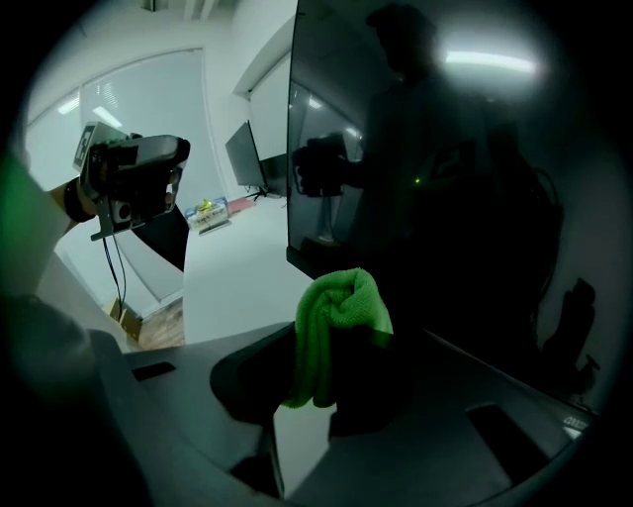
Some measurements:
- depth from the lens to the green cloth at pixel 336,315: 3.6 in
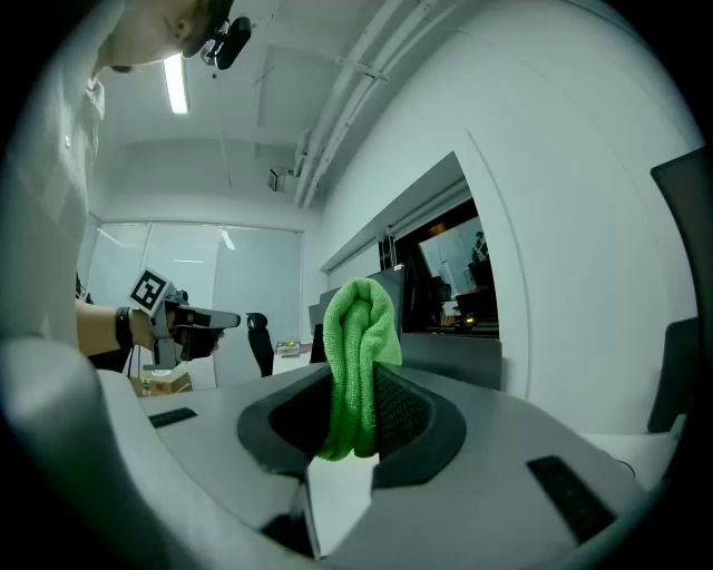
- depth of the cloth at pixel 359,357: 3.8 in
